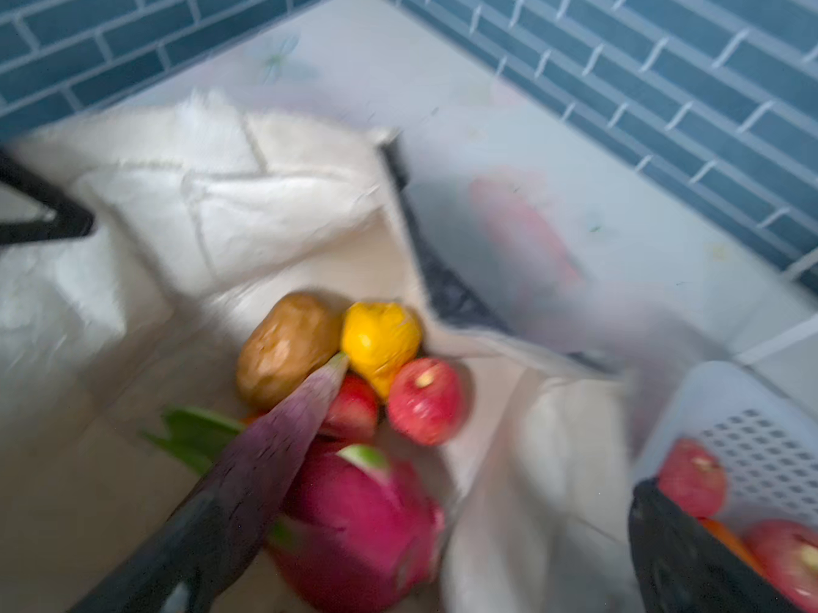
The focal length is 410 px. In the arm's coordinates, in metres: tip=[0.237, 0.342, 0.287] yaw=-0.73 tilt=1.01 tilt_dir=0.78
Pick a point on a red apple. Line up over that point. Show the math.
Red apple: at (422, 398)
Spot straight below the gripper: (387, 525)
Error right in the picture ≈ 0.024 m
Error up in the picture ≈ 0.077 m
Picture right, in the arm's axes = (cos(yaw), sin(yaw)) = (cos(-0.73), sin(-0.73)) = (0.745, -0.667)
Picture up, in the arm's axes = (-sin(yaw), cos(yaw)) = (0.667, 0.745)
Move = error right × picture right + error up × picture up = 0.024 × (0.745, -0.667) + 0.077 × (0.667, 0.745) = (0.069, 0.041) m
Target = tip + move = (0.237, 0.342) + (0.069, 0.041) = (0.306, 0.383) m
Length of the move = √(0.069² + 0.041²) = 0.080 m
Already lined up (within 0.02 m)? 0.080 ≥ 0.02, so no
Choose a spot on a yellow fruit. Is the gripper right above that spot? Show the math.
Yellow fruit: at (381, 338)
Spot straight below the gripper: (387, 525)
Error right in the picture ≈ -0.008 m
Error up in the picture ≈ 0.119 m
Picture right, in the arm's axes = (cos(yaw), sin(yaw)) = (cos(-0.73), sin(-0.73)) = (0.745, -0.667)
Picture up, in the arm's axes = (-sin(yaw), cos(yaw)) = (0.667, 0.745)
Move = error right × picture right + error up × picture up = -0.008 × (0.745, -0.667) + 0.119 × (0.667, 0.745) = (0.073, 0.094) m
Target = tip + move = (0.237, 0.342) + (0.073, 0.094) = (0.310, 0.436) m
Length of the move = √(0.073² + 0.094²) = 0.119 m
Lined up (within 0.02 m)? 0.119 ≥ 0.02, so no
